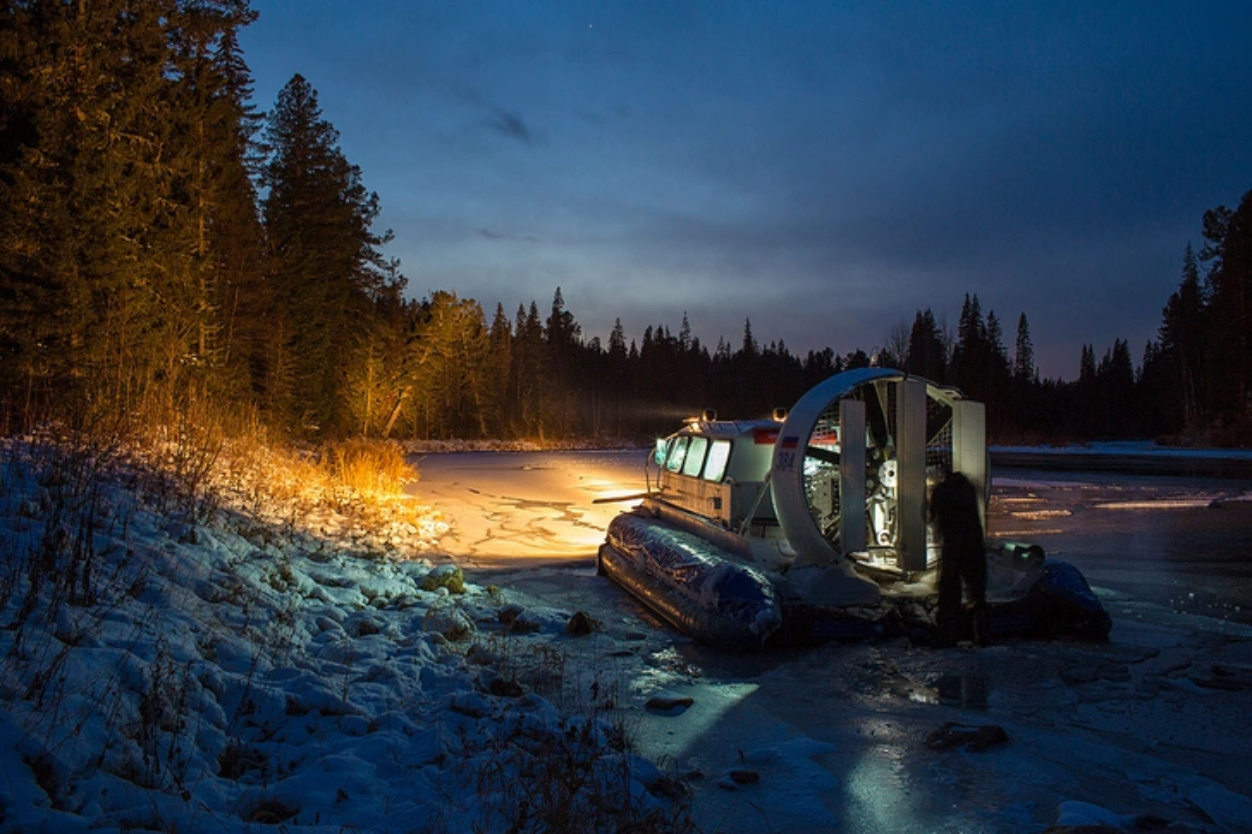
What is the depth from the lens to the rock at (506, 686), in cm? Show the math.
Edge pixels: (487, 684), (525, 692)
Real span across the view ≈ 29.6 cm
Apparent span = sqrt((525 - 487)^2 + (692 - 684)^2) = 39 px
Focal length ≈ 740 px
Distance from the camera = focal length * real span / apparent span = 740 * 29.6 / 39 = 561.6 cm
